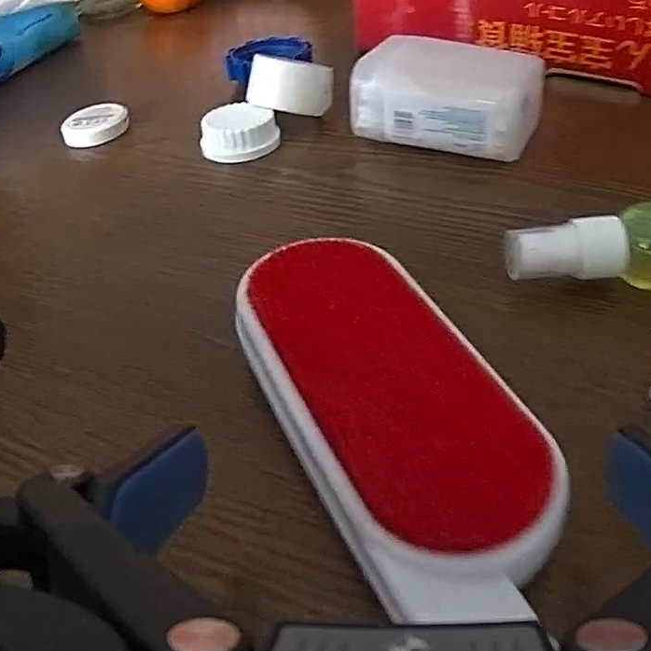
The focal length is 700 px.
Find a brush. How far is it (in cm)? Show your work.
Position in the image: (404, 393)
Edges: (312, 485), (500, 376)
Apparent span = √((500 - 312)² + (485 - 376)²) = 217 px
Actual span ≈ 5.4 cm
Depth = focal length × actual span / apparent span = 700 × 5.4 / 217 = 17.4 cm
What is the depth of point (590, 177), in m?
0.312
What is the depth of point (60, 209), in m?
0.298
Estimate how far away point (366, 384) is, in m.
0.174
